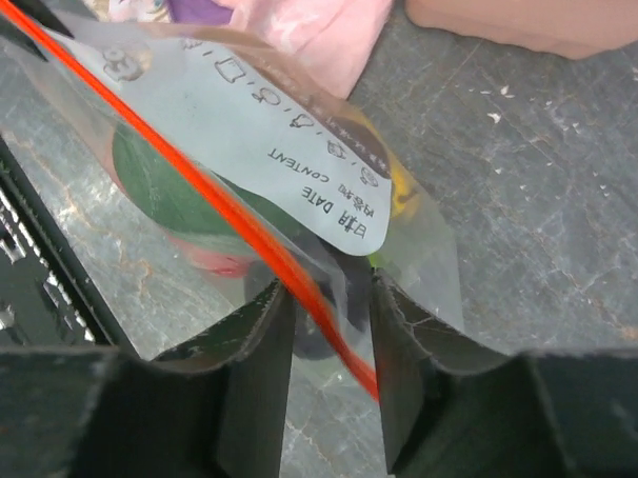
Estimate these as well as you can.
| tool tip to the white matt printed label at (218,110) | 7.0 cm |
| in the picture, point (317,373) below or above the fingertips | below |
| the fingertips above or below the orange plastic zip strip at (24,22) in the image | below |
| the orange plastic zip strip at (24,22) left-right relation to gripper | left |
